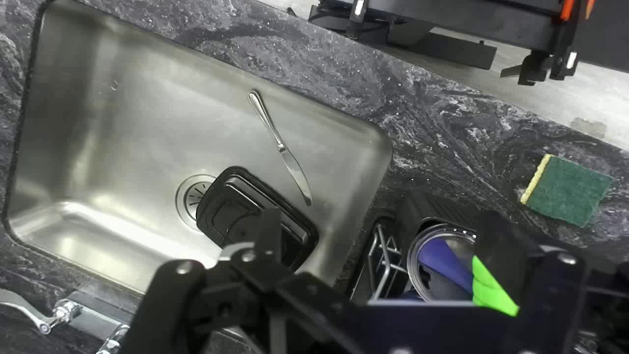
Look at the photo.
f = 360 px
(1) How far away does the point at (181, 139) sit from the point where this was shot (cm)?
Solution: The depth is 66.1 cm.
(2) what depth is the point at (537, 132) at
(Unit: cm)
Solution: Approximately 45.4 cm.
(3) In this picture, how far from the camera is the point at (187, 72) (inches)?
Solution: 24.8 in from the camera.
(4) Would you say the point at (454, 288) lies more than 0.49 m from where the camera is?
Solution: no
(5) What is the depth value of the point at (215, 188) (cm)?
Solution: Its depth is about 65.8 cm.
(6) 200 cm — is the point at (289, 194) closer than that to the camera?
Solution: yes
